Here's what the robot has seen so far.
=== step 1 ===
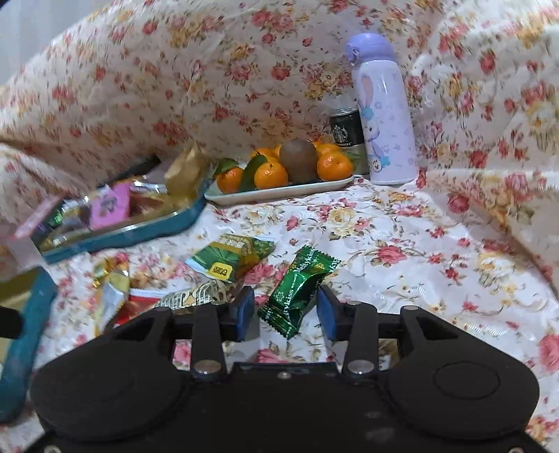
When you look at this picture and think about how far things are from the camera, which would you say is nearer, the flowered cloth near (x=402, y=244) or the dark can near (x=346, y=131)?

the flowered cloth

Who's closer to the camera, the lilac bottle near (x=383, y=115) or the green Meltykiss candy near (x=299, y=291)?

the green Meltykiss candy

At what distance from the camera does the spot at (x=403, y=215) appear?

23.6 centimetres

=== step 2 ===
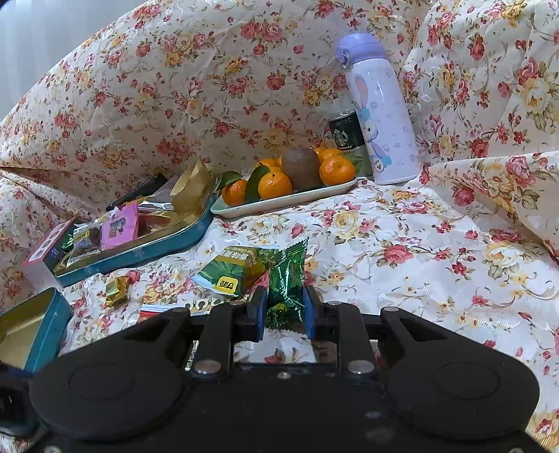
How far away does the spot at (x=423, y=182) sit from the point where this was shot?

26.1 centimetres

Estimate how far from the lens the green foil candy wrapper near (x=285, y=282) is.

14.0 centimetres

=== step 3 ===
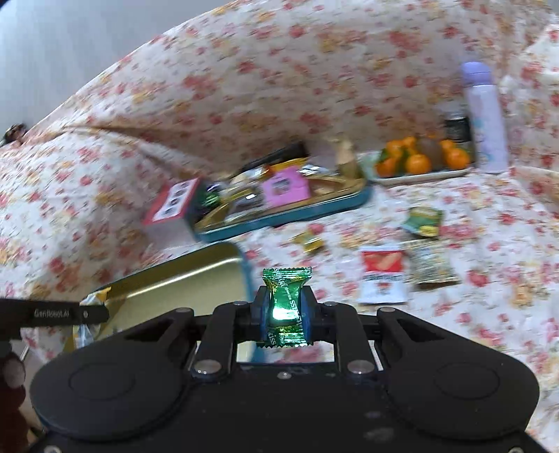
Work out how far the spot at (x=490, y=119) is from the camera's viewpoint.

30.6 centimetres

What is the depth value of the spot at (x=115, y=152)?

45.0 centimetres

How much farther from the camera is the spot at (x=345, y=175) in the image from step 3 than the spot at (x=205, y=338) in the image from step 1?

34.0 centimetres

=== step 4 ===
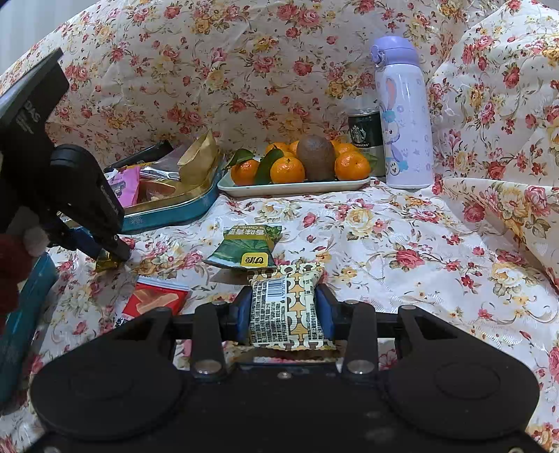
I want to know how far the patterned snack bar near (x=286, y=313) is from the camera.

12.3 centimetres

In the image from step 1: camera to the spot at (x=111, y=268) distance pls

23.8 centimetres

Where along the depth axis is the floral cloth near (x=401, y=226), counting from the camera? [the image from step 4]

22.0 centimetres

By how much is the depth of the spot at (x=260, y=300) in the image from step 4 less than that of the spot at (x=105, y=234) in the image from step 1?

14.1 centimetres

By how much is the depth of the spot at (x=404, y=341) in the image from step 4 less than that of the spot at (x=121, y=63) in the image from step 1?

21.7 centimetres

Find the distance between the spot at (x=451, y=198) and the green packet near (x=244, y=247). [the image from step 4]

22.0 centimetres

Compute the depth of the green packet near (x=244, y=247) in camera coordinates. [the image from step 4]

19.6 centimetres

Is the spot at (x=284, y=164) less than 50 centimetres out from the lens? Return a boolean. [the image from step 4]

true

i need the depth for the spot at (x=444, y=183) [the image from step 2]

22.9 centimetres

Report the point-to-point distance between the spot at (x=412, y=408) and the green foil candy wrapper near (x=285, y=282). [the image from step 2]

10.5 centimetres

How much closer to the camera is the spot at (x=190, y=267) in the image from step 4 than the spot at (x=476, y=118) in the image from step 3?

11.2 centimetres

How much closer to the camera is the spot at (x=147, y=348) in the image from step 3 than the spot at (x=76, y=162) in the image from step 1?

34.6 centimetres

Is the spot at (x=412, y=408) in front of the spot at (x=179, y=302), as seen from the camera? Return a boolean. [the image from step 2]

true

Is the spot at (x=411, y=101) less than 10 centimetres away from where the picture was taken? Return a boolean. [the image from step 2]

false

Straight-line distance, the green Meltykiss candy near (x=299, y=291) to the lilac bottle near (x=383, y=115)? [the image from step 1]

23.4 centimetres

